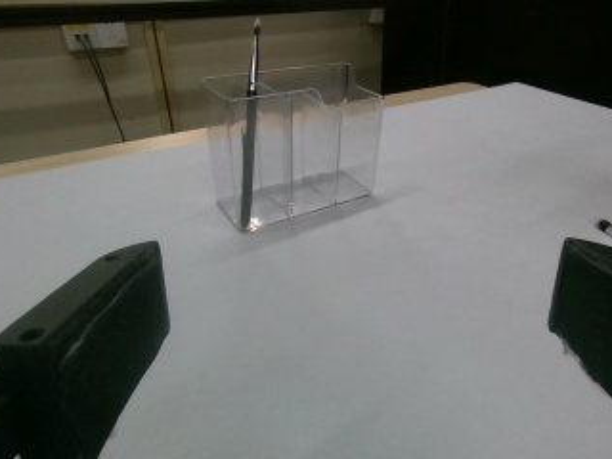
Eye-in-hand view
Input: distance camera the spot at pixel (x=102, y=96)
Output: About 1352 mm.
Input: Which is nearest the camera out of the spot at pixel (x=389, y=161) and the spot at pixel (x=442, y=364)?
Output: The spot at pixel (x=442, y=364).
Input: Depth estimate for the spot at pixel (x=230, y=270), please.
Output: About 279 mm.
Input: From where the camera is, is the spot at pixel (x=389, y=404) the more distant one compared to the spot at pixel (x=266, y=308)? Yes or no?
Output: No.
Input: At what distance from the camera does the spot at pixel (x=44, y=113) appear?
Output: About 1289 mm.
